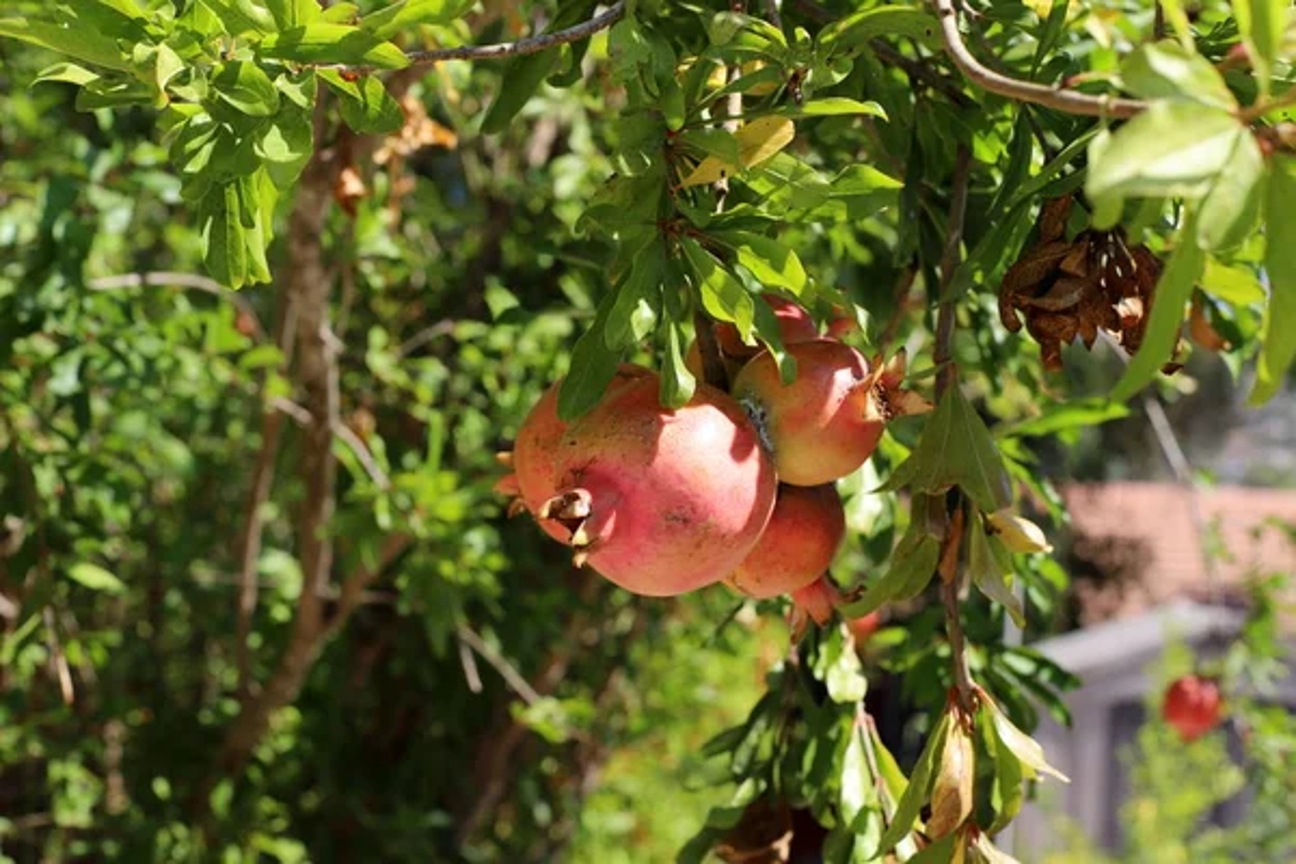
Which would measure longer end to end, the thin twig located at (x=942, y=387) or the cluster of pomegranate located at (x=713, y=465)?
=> The thin twig.
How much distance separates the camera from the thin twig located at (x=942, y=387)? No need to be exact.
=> Around 74 centimetres.
